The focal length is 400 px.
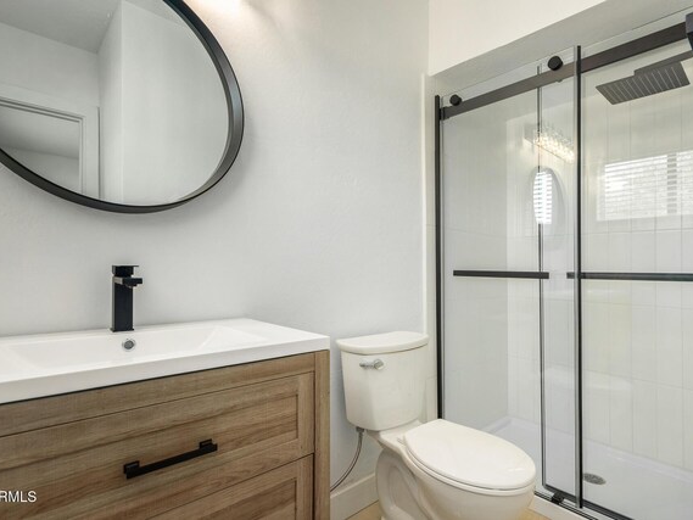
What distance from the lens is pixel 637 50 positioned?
1.65 metres

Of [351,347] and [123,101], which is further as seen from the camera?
[351,347]

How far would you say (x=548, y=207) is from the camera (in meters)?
1.90

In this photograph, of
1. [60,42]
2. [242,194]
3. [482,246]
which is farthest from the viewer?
[482,246]

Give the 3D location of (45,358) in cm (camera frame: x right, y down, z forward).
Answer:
(-74, 24, 96)

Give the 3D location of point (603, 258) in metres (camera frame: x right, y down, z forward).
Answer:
(1.15, -0.01, 1.79)

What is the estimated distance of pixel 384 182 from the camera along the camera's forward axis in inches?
77.5

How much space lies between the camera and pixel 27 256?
3.43 feet

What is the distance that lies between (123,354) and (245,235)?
1.87 feet

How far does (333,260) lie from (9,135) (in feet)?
3.71

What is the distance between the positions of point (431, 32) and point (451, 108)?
17.2 inches

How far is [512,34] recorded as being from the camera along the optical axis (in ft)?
6.10

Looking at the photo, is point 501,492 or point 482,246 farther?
point 482,246

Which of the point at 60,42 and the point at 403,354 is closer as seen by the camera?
the point at 60,42

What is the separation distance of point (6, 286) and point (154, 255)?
368 millimetres

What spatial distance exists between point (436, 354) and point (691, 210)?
4.35 ft

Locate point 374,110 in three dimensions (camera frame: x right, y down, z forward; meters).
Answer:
(0.14, -0.73, 1.93)

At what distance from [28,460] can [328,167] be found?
137cm

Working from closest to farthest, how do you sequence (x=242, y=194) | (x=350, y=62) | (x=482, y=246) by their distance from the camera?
(x=242, y=194) < (x=350, y=62) < (x=482, y=246)

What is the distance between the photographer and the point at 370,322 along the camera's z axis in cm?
189

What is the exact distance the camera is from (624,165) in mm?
1795

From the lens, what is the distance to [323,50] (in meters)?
1.71

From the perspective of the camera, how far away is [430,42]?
87.3 inches
